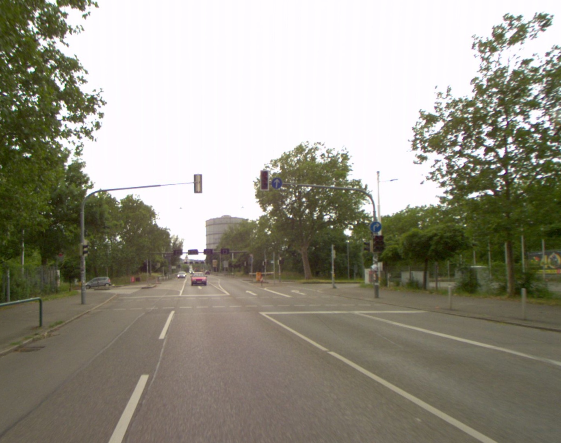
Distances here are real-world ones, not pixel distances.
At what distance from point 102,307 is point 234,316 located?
7380 millimetres

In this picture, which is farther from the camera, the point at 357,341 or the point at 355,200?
the point at 355,200

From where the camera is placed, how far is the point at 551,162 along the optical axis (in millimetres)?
17908

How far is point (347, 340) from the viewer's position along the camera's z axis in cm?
916

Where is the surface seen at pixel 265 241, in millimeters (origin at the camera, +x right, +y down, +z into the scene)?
(-3402, 3884, 69349)

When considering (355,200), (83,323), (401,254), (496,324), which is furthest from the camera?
(355,200)

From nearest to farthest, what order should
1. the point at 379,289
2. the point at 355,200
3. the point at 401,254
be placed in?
1. the point at 401,254
2. the point at 379,289
3. the point at 355,200

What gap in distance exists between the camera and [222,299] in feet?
70.5

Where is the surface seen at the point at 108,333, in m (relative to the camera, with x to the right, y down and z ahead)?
(-4.77, 3.08, 9.27)

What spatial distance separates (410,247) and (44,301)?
2071cm

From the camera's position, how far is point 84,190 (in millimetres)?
22751

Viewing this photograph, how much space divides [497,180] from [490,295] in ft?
19.8

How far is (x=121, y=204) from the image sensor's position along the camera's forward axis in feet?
209

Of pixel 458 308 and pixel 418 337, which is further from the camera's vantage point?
pixel 458 308

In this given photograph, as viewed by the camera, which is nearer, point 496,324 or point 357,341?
point 357,341

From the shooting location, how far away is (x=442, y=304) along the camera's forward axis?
58.9ft

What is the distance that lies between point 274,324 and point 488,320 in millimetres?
6866

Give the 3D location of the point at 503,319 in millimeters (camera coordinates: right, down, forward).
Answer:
(6923, 3248, 13190)

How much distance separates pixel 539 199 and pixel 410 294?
8335mm

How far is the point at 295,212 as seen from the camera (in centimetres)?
4218

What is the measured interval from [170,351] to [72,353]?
2116 millimetres

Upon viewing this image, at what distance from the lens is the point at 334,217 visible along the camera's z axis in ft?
163

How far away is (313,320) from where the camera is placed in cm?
1283
